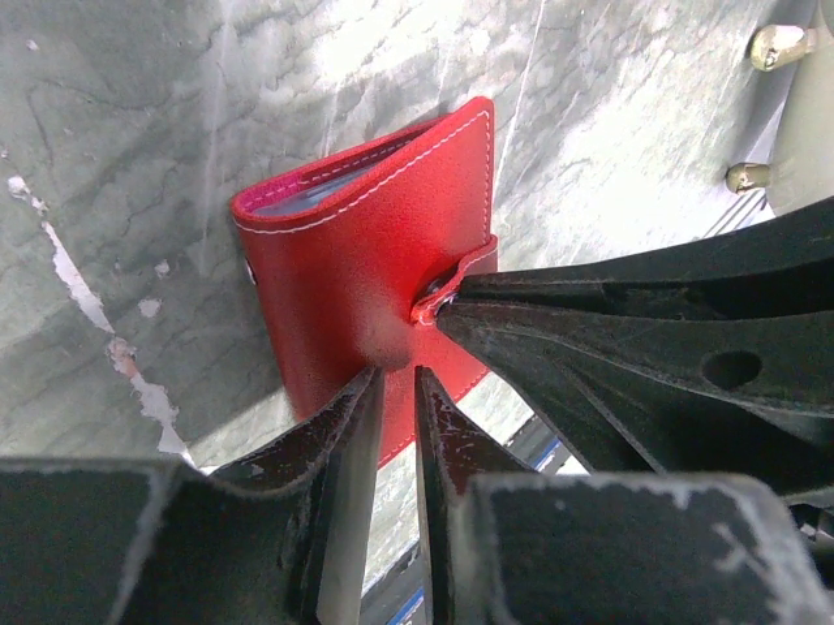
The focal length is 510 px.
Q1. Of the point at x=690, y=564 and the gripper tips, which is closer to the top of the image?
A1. the gripper tips

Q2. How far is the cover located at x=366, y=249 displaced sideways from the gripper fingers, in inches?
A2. left 0.5

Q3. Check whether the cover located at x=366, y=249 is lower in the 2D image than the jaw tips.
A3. no

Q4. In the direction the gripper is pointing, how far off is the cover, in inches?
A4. 0.3

